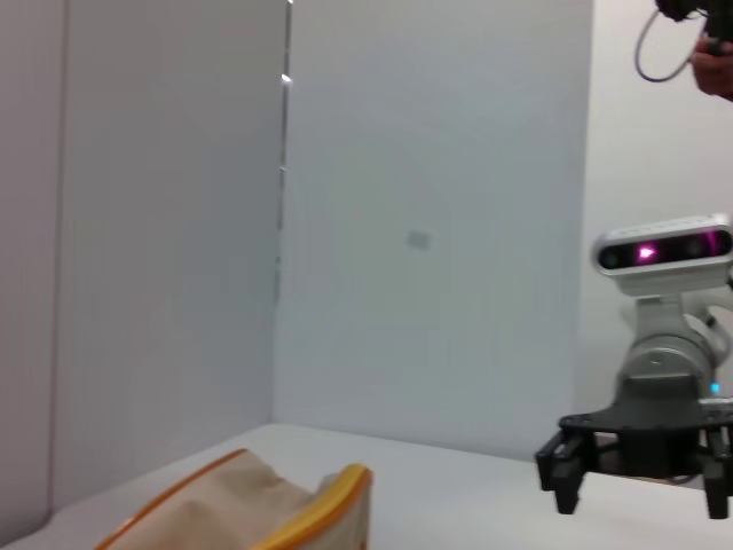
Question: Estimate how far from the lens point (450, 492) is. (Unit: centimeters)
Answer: Roughly 73.1 centimeters

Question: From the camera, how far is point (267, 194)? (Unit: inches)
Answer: Roughly 35.4 inches

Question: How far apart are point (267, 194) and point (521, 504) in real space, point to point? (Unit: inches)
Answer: Roughly 18.9 inches

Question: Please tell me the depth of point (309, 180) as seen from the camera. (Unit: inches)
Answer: Roughly 37.0 inches

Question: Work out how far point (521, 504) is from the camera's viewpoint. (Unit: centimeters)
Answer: Roughly 70.5 centimeters

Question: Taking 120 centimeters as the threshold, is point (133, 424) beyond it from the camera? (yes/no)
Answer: No

